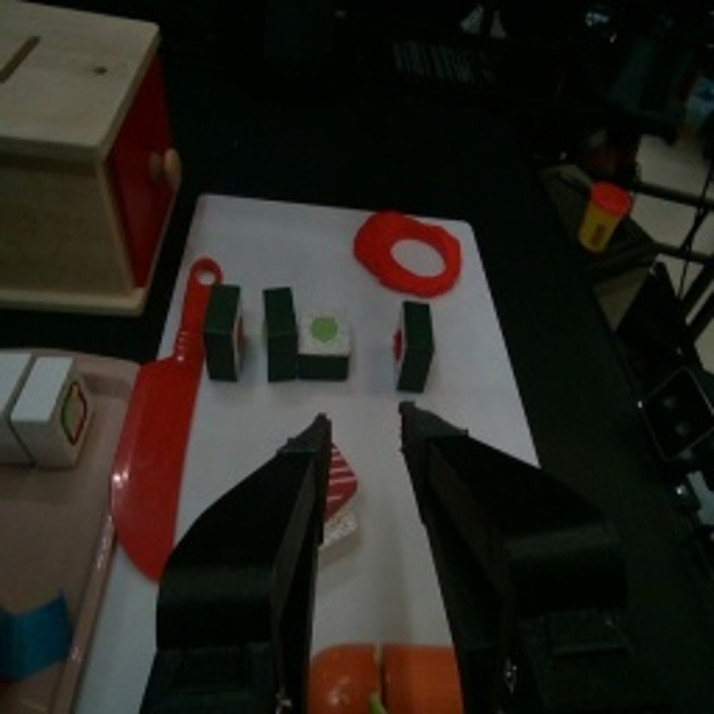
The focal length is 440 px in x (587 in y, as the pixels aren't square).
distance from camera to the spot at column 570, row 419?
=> 35 cm.
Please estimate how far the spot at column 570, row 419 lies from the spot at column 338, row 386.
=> 19 cm.
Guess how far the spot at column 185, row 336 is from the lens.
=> 33 cm.
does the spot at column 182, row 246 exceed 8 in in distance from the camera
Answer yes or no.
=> Yes.
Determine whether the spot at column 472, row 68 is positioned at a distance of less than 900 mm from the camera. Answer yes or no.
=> Yes.
